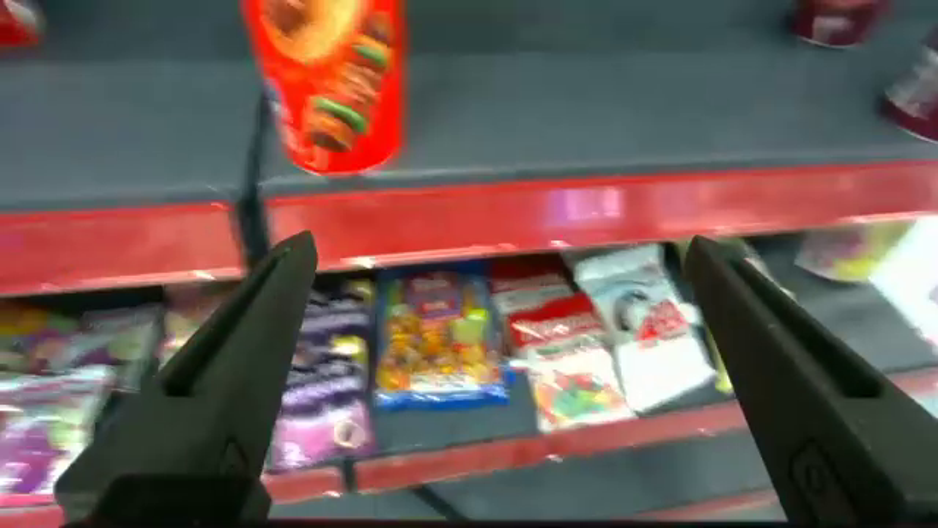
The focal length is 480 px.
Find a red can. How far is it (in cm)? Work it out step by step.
Pixel: (330, 74)
Opposite edges: (273, 87), (403, 87)
Size in pixels = 403 − 273 = 130 px
Real size ≈ 6.0 cm
Distance = focal length × real size / size in pixels = 480 × 6.0 / 130 = 22.2 cm
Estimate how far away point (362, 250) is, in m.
0.249
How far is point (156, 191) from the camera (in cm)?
22.8
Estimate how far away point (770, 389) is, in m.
0.090
